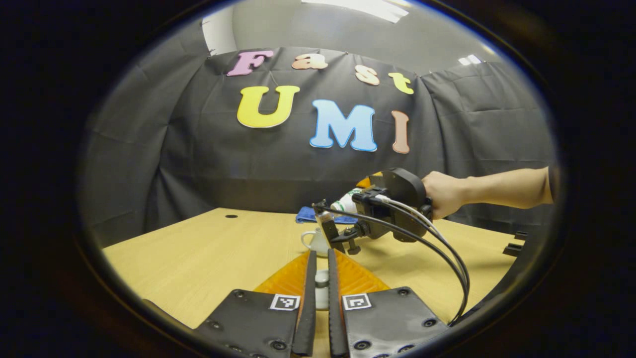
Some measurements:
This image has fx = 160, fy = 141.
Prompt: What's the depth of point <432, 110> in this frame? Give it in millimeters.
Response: ~852 millimeters.

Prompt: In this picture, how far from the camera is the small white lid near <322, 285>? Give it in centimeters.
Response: ~8.4 centimeters.

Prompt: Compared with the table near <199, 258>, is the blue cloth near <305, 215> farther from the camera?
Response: Yep.

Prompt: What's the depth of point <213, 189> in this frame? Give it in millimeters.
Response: ~717 millimeters.

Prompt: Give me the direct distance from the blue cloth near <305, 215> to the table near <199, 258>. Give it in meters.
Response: ~0.492 meters.

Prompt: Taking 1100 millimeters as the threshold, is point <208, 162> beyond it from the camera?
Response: Nope.

